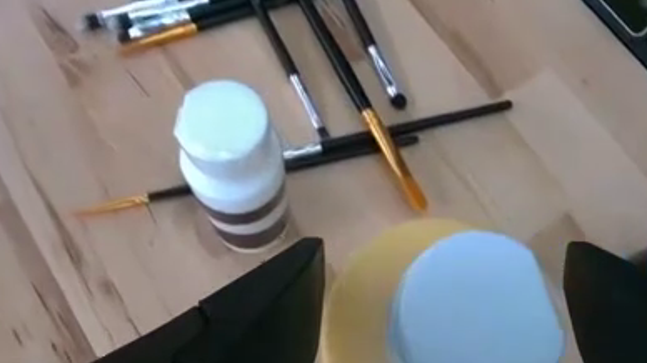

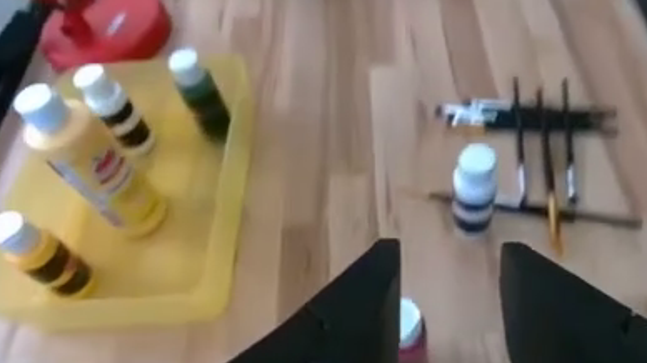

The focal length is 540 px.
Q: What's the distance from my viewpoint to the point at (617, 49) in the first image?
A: about 29.7 cm
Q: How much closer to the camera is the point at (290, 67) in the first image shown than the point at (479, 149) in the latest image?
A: 11.0 cm
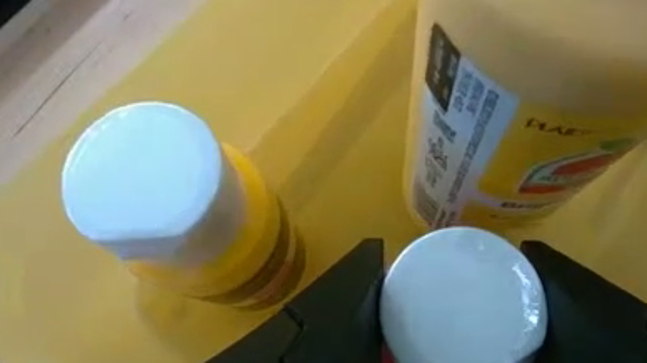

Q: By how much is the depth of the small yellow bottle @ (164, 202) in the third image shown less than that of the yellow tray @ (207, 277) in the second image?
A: 32.3 cm
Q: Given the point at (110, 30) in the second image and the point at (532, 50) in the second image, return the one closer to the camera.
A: the point at (532, 50) in the second image
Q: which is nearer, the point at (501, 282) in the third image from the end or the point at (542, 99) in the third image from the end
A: the point at (501, 282) in the third image from the end
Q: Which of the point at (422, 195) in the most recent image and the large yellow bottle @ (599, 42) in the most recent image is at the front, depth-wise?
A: the large yellow bottle @ (599, 42) in the most recent image
